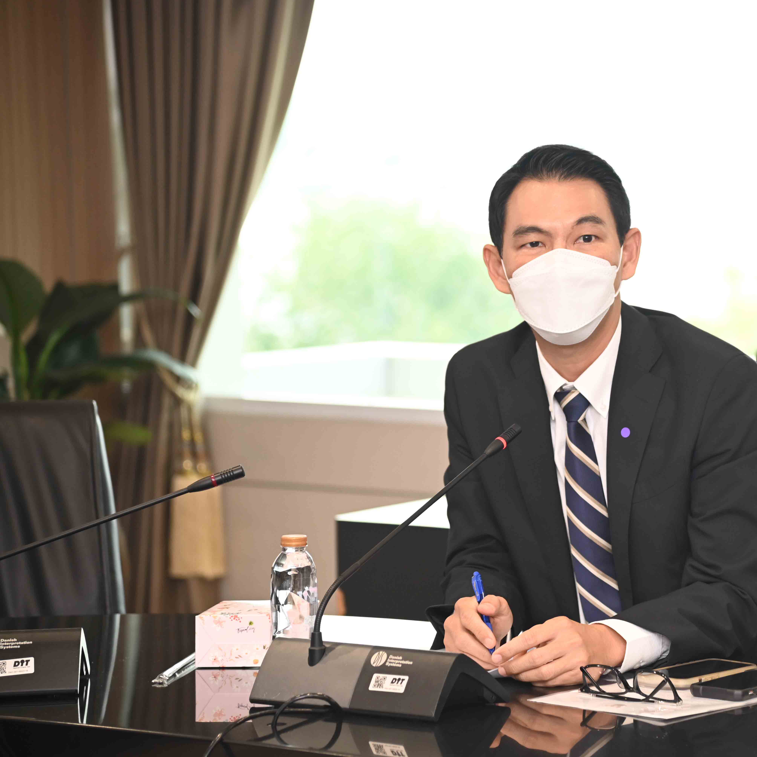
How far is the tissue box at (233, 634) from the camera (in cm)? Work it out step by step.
Opposite edges: (195, 633), (272, 633)
True size ≈ 9.3 cm
Size in the image = 272 − 195 = 77 px
Focal length ≈ 3790 px
Depth = focal length × true size ÷ size in the image = 3790 × 9.3 ÷ 77 = 457.8 cm
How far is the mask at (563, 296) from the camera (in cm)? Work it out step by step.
Opposite edges: (511, 292), (618, 292)
True size ≈ 13.1 cm
Size in the image = 618 − 511 = 107 px
Depth = focal length × true size ÷ size in the image = 3790 × 13.1 ÷ 107 = 464.0 cm
